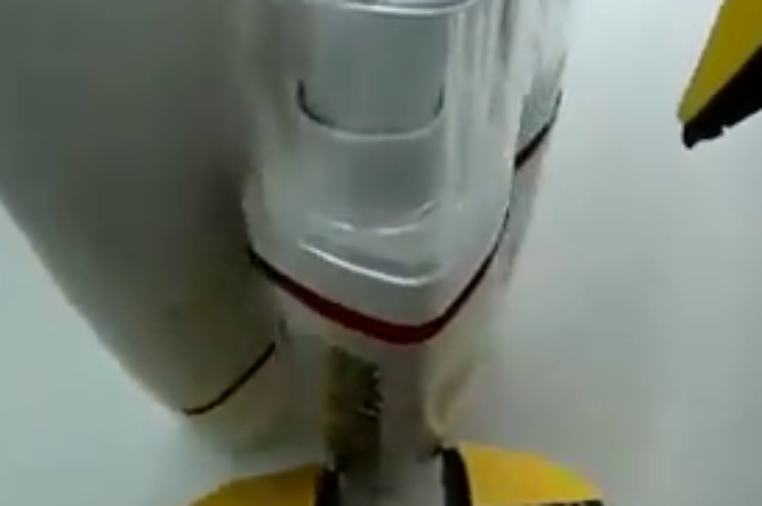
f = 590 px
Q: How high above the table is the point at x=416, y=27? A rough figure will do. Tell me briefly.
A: It's 115 mm up.
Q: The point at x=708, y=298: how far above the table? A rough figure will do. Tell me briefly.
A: It's 0 mm up.
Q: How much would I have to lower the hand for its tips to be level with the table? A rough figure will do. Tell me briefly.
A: The tips are 16 mm up.
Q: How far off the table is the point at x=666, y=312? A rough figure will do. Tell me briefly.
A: It's 0 mm up.
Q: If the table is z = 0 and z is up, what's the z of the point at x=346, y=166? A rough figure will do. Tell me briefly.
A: It's 101 mm up.
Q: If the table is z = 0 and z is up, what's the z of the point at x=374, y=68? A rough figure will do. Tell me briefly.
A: It's 111 mm up.
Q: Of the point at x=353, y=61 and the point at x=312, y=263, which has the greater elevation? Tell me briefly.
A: It's the point at x=353, y=61.
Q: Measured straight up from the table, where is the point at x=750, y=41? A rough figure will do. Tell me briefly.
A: Its height is 99 mm.
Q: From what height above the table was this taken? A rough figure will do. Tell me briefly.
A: It's 139 mm up.
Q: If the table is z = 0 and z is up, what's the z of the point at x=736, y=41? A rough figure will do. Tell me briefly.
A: It's 98 mm up.
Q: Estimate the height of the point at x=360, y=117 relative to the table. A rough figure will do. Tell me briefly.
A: It's 106 mm up.
